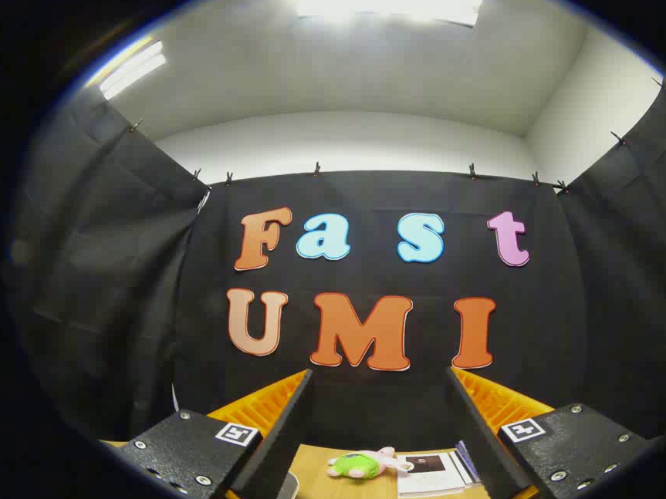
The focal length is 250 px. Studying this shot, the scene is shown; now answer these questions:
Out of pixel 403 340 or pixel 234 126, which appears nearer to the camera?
pixel 403 340

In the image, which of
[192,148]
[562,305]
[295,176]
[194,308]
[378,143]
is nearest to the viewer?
[562,305]

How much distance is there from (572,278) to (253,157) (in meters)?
2.353

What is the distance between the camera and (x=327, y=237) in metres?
1.066

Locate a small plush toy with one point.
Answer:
(364, 464)

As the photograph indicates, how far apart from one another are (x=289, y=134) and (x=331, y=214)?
143.0 cm

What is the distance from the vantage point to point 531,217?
0.900m

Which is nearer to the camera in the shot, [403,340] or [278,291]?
[403,340]

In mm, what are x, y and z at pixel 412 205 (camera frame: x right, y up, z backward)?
(344, 228, -1064)

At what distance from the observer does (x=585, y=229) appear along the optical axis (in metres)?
0.735

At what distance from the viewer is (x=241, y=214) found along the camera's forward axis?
49.67 inches

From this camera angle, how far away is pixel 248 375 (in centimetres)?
85.5

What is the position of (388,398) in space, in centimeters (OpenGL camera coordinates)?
(16.7, -58.3, -70.9)

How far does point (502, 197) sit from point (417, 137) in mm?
1213

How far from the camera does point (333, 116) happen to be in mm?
2140

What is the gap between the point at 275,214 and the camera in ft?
3.966

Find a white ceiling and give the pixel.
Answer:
[358,63]

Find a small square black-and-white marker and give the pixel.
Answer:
[238,434]

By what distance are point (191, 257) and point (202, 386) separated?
71.5cm

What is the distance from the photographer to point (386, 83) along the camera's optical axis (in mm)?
1752
